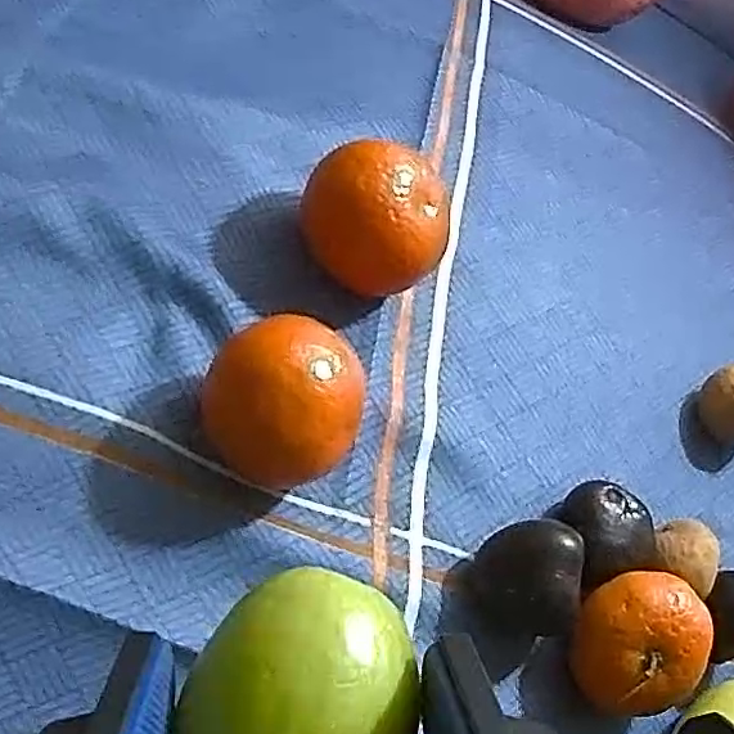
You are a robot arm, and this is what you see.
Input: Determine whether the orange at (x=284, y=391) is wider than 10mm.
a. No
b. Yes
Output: b
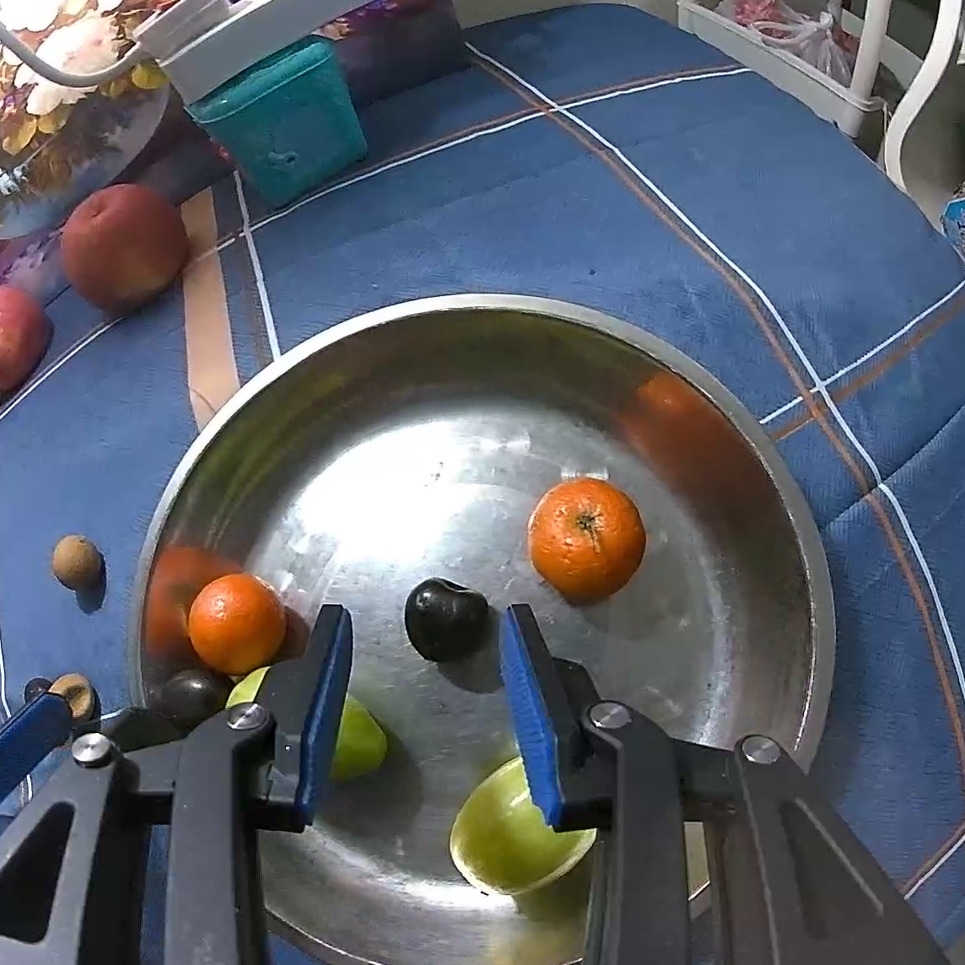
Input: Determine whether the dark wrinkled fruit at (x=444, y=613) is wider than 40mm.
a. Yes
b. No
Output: b
